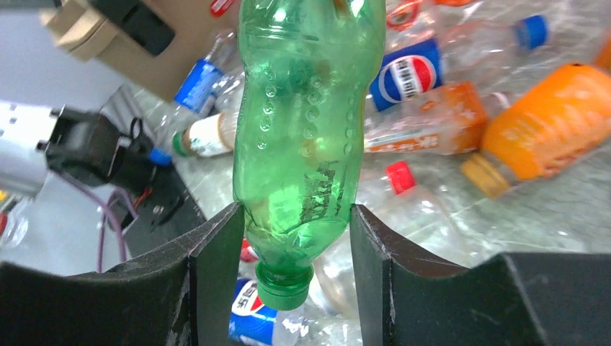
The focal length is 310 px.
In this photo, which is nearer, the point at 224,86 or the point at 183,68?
the point at 224,86

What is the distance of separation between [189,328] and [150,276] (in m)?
0.03

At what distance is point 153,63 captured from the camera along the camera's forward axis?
18.44 inches

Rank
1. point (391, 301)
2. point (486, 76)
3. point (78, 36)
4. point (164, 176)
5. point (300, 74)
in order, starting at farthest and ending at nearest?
point (164, 176) > point (78, 36) > point (486, 76) > point (300, 74) > point (391, 301)

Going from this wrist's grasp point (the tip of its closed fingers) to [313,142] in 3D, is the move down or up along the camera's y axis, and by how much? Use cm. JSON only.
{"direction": "up", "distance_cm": 3.0}

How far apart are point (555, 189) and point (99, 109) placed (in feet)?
2.66

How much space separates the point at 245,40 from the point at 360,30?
4.5 cm

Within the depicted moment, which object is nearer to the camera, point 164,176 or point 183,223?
point 183,223

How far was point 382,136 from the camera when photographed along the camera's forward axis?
286 millimetres

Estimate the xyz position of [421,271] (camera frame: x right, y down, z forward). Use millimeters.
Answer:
(24, 22, 67)

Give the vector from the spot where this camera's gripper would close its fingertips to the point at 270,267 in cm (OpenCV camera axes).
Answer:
(-1.4, 2.8, 0.2)

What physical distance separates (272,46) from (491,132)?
220 mm

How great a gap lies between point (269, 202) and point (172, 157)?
16.81 inches

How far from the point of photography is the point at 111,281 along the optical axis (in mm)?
49

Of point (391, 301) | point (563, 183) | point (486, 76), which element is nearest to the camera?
point (391, 301)

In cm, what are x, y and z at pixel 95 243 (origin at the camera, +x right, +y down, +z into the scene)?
(-35.3, 11.7, 50.6)

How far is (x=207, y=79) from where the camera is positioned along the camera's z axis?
1.539 ft

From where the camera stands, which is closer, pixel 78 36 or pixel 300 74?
pixel 300 74

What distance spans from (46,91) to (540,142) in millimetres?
801

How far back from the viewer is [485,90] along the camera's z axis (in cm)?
32.2

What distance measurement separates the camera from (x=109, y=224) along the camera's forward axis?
0.51 m

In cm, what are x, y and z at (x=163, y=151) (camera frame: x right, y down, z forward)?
(-24.0, -3.3, 50.4)

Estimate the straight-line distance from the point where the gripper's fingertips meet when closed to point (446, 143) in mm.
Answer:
193

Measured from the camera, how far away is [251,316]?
0.908 ft

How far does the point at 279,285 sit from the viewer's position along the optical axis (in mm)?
157

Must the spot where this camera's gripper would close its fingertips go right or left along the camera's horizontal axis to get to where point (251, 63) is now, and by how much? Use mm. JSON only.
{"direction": "left", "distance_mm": 18}

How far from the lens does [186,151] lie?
44.1cm
